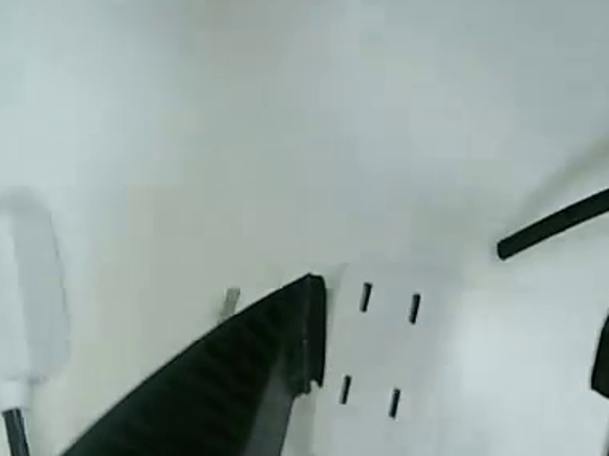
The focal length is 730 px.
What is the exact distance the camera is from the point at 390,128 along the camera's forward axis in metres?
0.21

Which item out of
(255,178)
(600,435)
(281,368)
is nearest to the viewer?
(281,368)

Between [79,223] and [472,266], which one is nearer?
[472,266]

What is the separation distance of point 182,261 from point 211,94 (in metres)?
0.06

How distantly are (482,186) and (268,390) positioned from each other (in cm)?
11.4

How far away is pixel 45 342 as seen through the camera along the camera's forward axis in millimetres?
254

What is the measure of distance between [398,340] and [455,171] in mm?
50

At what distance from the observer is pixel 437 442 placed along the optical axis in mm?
193

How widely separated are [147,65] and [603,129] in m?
0.15

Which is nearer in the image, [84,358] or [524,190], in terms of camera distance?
[524,190]

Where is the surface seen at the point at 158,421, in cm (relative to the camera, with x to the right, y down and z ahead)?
(-1.9, 2.5, 9.7)

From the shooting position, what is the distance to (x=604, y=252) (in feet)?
0.60

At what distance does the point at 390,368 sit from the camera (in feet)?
0.66

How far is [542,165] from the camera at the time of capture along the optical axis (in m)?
0.19

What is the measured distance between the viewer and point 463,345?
0.19 m

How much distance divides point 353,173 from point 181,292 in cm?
6.7

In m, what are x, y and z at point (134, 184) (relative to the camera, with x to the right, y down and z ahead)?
(-0.057, -0.015, 0.251)

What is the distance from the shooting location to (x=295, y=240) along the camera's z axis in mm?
221

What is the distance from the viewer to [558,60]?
7.73 inches

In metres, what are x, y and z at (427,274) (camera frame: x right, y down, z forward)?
(0.034, 0.013, 0.202)

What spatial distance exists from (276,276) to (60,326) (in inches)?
3.19

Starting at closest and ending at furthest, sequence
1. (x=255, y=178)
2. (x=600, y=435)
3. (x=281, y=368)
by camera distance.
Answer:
1. (x=281, y=368)
2. (x=600, y=435)
3. (x=255, y=178)

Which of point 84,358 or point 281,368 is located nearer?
point 281,368
